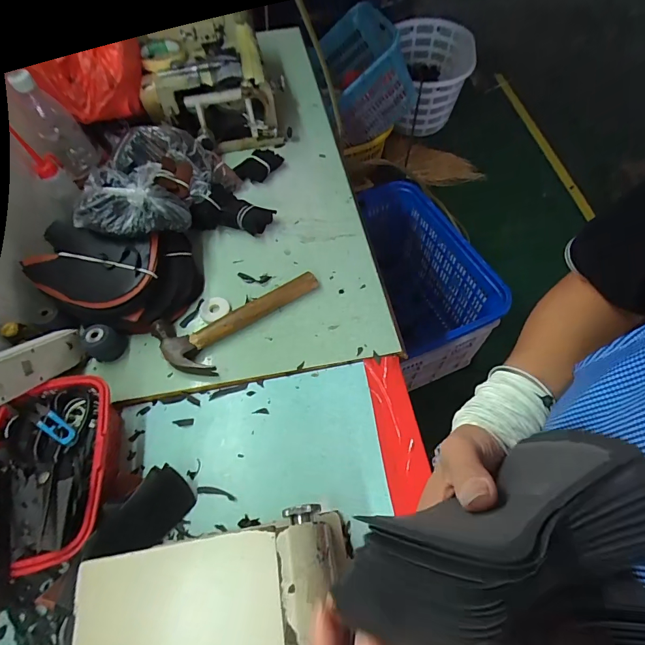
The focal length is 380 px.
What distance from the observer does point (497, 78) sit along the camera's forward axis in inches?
74.20

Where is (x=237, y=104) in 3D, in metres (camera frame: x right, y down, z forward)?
(-0.196, -0.502, 0.874)

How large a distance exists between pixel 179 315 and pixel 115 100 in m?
0.471

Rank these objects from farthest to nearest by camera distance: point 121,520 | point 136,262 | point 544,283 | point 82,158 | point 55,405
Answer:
point 544,283, point 82,158, point 136,262, point 55,405, point 121,520

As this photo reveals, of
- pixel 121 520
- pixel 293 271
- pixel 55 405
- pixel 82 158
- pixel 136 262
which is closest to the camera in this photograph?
pixel 121 520

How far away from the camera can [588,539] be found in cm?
18.0

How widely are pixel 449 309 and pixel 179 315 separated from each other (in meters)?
1.056

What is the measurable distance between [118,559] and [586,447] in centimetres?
38.2

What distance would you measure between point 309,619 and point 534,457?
0.226m

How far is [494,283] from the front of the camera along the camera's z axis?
3.597ft

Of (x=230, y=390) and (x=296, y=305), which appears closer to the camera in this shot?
(x=230, y=390)

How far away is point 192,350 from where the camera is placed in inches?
22.98

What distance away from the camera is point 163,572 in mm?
334

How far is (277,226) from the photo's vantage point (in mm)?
752

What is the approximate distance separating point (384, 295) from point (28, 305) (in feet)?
1.839

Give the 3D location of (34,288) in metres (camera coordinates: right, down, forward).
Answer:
(-0.445, -0.052, 0.588)

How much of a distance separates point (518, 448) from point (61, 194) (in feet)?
2.822

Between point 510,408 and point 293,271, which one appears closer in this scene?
point 510,408

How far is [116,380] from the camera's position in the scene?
0.584 metres

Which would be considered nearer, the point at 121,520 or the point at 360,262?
the point at 121,520

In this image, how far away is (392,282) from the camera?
4.943ft

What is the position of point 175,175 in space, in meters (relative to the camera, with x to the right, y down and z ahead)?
(-0.277, -0.278, 0.718)

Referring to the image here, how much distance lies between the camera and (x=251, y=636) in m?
0.308
